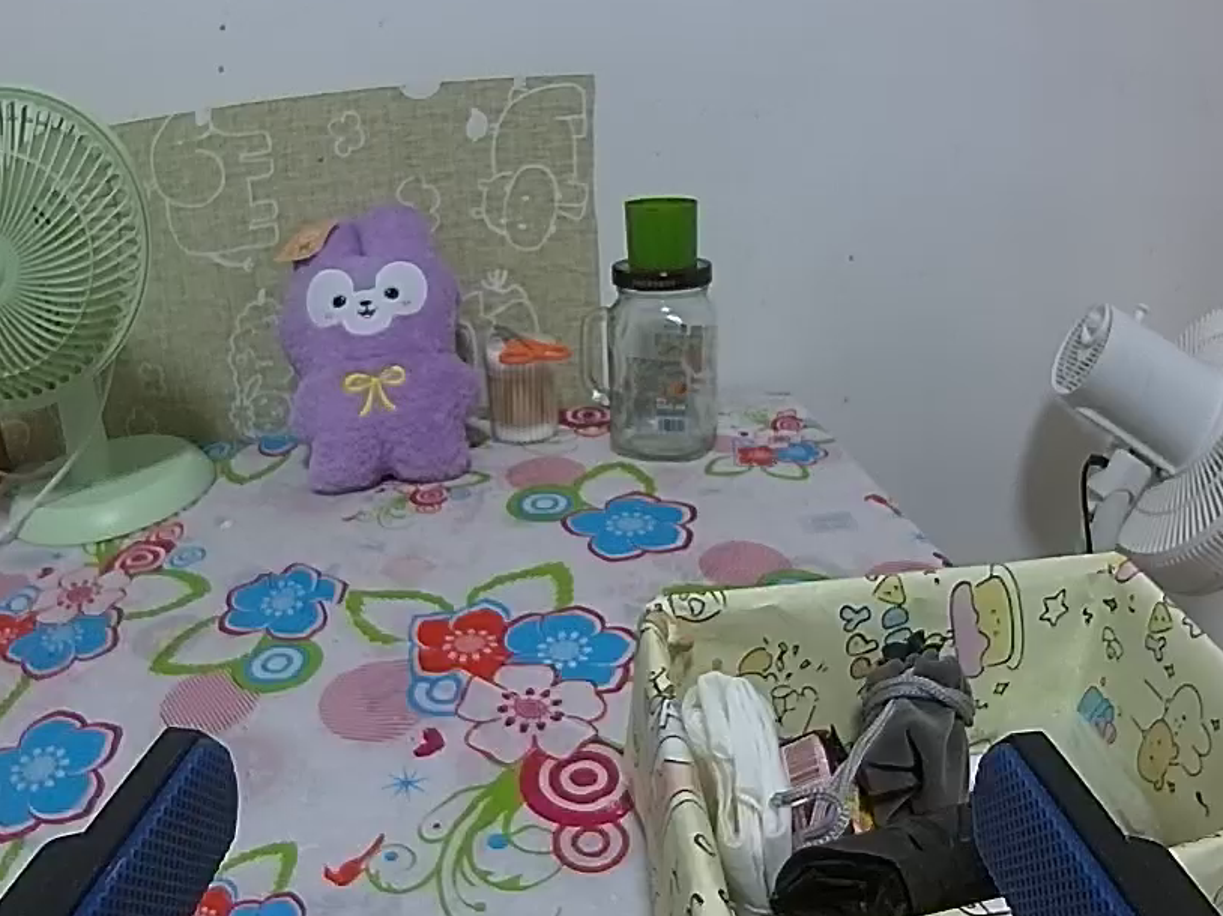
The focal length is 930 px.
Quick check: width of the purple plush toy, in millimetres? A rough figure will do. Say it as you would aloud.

one hundred twenty-three millimetres

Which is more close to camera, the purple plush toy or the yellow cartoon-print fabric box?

the yellow cartoon-print fabric box

